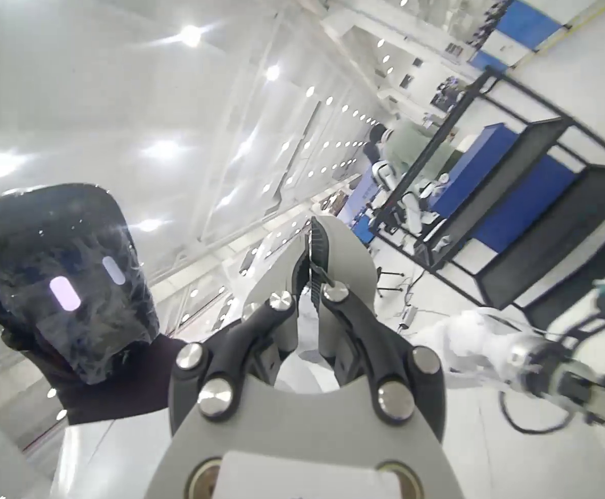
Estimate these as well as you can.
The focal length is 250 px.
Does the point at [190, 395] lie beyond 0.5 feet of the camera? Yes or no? no
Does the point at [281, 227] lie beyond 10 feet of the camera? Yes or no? yes
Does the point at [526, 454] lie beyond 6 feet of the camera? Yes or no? no
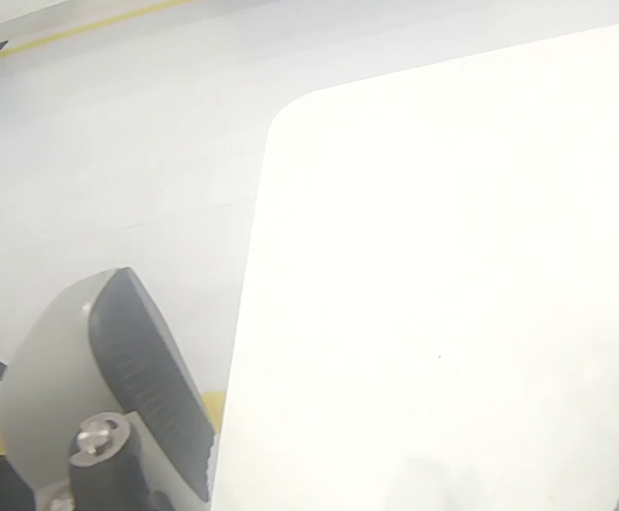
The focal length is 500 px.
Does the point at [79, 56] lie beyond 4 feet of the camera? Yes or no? yes
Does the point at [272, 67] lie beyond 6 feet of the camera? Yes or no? yes
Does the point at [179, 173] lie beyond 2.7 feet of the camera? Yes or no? yes
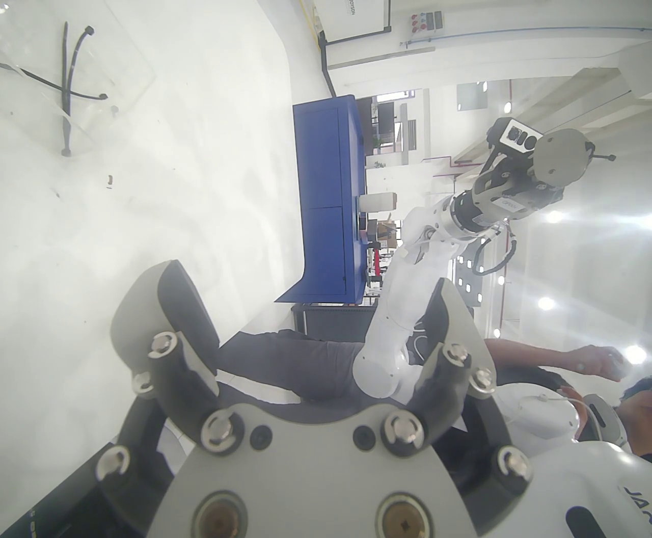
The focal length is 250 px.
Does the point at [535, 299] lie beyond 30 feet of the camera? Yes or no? no
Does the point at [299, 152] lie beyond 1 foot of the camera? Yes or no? yes
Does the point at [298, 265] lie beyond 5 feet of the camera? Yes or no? no
